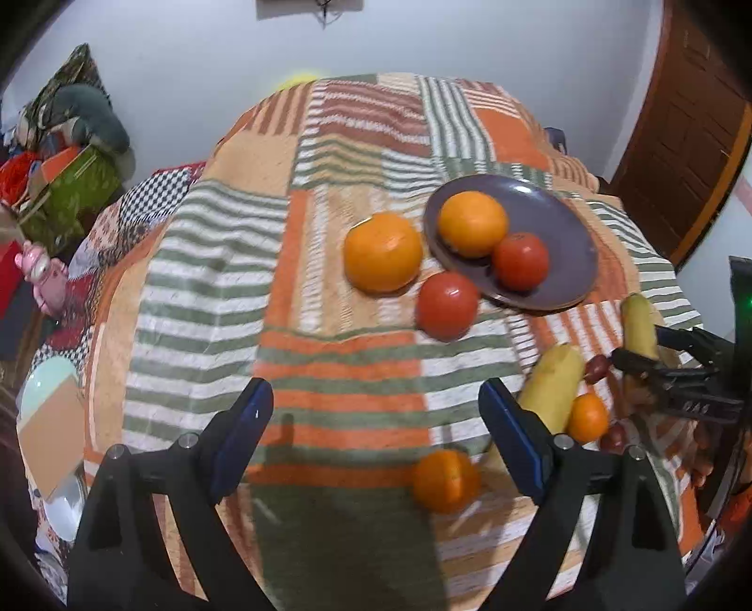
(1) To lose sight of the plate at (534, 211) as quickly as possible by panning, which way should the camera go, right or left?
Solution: Left
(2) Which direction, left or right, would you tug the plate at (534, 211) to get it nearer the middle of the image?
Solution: Left
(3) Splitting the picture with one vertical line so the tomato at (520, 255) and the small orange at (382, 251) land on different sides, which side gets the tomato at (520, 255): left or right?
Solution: Right
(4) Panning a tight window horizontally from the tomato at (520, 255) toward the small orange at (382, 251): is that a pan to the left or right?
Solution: Left
